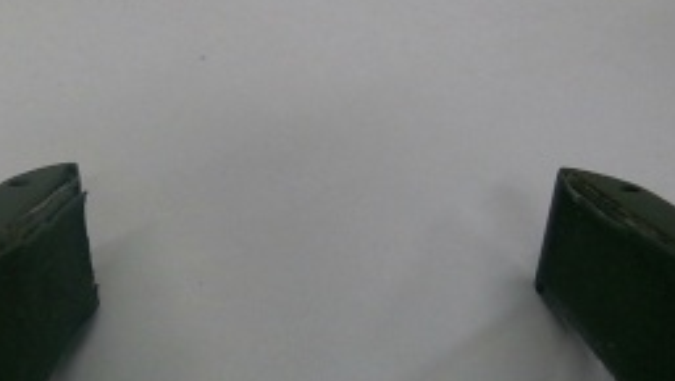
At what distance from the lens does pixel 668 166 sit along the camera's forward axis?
0.128 meters

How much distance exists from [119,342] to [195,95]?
58 millimetres

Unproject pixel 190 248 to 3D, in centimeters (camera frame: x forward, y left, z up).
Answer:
(10.3, 2.7, -1.1)

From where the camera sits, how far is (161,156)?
0.115 m

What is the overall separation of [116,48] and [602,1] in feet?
0.417

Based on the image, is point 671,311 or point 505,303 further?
point 505,303

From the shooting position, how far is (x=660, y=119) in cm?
13.6

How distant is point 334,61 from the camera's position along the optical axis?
13.7 centimetres

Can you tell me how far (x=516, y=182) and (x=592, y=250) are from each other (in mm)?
46

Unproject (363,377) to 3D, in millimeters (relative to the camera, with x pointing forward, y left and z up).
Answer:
(93, -4, -31)

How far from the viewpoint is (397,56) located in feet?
0.459

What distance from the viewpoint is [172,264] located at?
10.1cm

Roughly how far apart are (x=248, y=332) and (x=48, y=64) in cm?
8.1

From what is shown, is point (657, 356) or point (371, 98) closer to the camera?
point (657, 356)

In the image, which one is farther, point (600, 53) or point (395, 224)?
point (600, 53)

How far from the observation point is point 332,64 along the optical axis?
13.6cm

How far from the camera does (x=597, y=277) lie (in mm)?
76

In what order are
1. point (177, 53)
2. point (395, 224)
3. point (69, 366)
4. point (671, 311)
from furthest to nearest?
point (177, 53)
point (395, 224)
point (69, 366)
point (671, 311)

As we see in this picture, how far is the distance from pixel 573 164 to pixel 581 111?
17mm

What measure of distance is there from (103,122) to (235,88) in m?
0.030

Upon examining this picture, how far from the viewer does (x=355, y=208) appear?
113 millimetres

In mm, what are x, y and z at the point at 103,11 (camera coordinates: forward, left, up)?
(140, 59, 45)

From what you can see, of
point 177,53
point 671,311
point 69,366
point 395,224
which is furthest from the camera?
point 177,53
